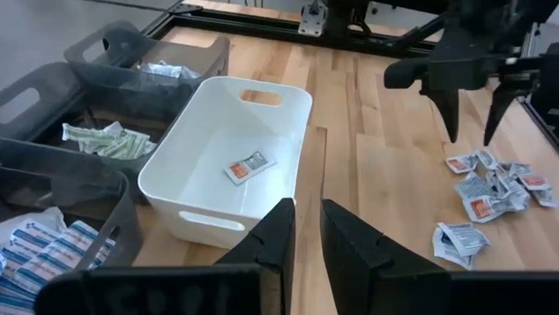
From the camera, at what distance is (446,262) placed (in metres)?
0.296

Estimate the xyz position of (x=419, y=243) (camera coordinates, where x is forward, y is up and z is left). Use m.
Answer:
(0.310, -0.095, -0.154)

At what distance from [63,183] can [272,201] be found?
213 mm

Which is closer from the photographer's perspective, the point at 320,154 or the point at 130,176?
the point at 130,176

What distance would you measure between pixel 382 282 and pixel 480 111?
57.1 cm

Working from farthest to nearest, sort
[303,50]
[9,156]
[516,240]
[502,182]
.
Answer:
[303,50] → [502,182] → [516,240] → [9,156]

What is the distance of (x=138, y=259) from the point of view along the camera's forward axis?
0.904 feet

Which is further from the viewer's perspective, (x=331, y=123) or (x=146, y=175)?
(x=331, y=123)

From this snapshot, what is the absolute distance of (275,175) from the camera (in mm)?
359

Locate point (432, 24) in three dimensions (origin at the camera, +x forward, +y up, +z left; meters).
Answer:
(0.573, 0.270, -0.310)

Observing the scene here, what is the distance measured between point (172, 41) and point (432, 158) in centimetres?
54.4

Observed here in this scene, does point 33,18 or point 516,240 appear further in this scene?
point 33,18

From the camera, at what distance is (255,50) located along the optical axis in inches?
23.53

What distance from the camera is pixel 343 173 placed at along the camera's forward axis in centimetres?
37.5

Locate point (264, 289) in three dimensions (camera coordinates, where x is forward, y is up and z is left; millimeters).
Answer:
(40, -19, 2)

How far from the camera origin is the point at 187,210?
0.236 metres

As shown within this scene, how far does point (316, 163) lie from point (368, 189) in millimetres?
74

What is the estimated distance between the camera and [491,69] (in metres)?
0.258

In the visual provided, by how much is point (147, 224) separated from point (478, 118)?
53.6 cm

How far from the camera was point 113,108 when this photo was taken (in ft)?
1.323

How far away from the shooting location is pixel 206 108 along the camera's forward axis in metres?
0.365

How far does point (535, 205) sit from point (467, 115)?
18.8 cm

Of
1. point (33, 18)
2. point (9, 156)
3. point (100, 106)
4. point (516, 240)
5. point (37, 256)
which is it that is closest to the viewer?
point (37, 256)
